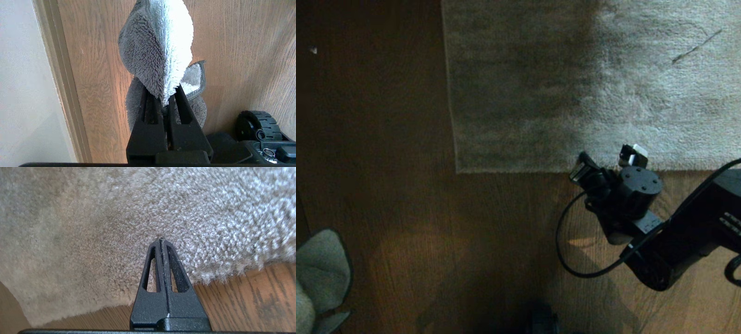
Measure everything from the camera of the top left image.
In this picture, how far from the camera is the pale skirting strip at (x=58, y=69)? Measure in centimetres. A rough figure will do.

42 cm, roughly.

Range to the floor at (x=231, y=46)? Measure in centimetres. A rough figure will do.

45 cm.

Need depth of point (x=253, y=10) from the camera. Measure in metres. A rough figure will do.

Maybe 0.40 m.

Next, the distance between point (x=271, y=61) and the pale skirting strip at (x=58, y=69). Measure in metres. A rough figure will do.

Estimated: 0.63 m.

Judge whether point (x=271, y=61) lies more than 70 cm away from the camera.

no

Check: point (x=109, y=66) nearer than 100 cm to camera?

yes

